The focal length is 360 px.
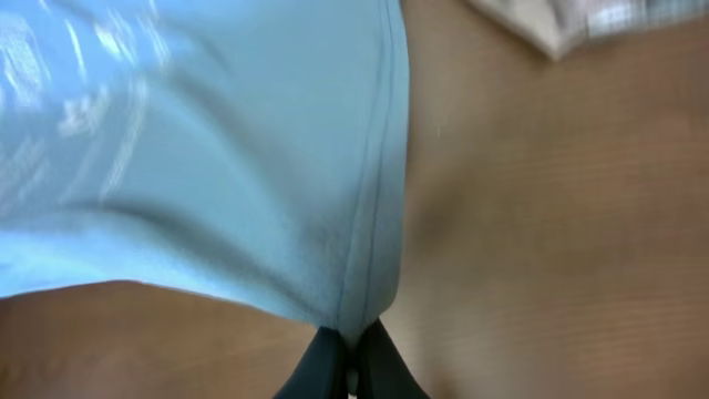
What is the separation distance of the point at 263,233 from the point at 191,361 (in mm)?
223

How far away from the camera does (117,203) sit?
14.21 inches

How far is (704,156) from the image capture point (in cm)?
33.0

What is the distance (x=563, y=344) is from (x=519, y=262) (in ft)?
0.326

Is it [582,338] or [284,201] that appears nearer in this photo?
[284,201]

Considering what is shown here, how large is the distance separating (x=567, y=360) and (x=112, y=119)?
1.715 ft

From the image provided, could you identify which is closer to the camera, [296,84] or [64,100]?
[296,84]

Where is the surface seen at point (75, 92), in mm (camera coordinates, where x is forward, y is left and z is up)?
(349, 270, 103)

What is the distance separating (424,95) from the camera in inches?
14.15

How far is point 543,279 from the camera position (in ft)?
1.201

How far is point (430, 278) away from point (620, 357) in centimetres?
20.7

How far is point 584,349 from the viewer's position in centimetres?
36.8

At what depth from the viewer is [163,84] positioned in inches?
13.09

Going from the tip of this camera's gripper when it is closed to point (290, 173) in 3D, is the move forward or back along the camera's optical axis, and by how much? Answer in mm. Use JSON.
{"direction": "forward", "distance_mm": 242}

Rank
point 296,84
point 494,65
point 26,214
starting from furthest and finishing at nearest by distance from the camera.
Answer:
point 26,214
point 494,65
point 296,84

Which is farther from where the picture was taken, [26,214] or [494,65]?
[26,214]

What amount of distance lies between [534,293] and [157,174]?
1.308 feet

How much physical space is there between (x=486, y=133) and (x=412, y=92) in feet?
0.276

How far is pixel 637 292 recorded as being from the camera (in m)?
0.354

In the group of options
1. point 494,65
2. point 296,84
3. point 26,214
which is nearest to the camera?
point 296,84

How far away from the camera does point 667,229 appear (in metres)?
0.343

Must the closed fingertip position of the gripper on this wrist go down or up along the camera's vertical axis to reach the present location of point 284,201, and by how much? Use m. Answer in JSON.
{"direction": "up", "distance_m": 0.032}

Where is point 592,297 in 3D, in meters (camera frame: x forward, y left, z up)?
(0.361, -0.244, -0.101)

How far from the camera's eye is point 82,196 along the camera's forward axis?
1.199 feet

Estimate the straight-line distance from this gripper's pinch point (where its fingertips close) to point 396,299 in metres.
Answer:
0.309

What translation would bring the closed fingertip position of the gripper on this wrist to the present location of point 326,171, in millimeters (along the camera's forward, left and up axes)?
(241, 23, 60)

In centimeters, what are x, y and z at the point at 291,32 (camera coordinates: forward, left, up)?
(31.8, 5.3, 14.7)
